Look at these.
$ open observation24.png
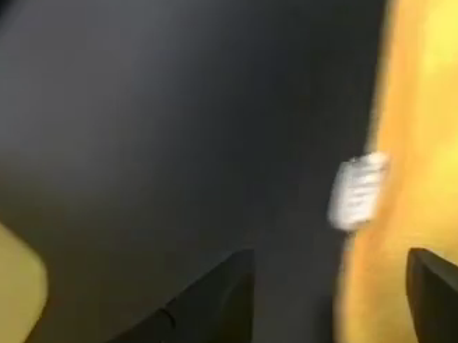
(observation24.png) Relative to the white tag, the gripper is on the left.
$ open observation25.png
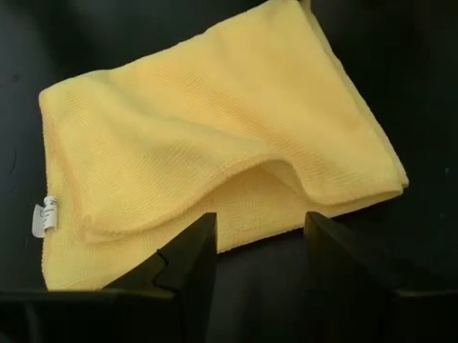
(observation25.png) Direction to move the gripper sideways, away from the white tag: right.
